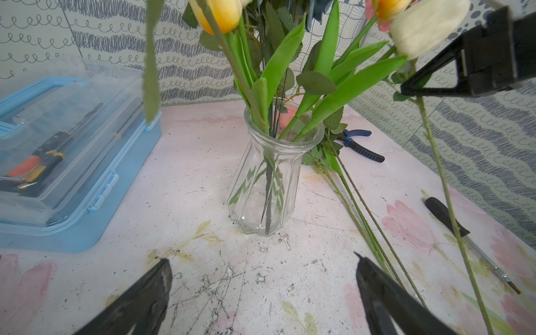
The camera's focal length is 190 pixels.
Which way must you shift to be aligned with the bloom at x=423, y=26: left or right?
right

For this image, determine the depth of the bloom at x=423, y=26.
13.5 cm

What is the vertical displacement of the bloom at x=423, y=26 from the gripper axis in the tool frame?
up: 10.9 cm

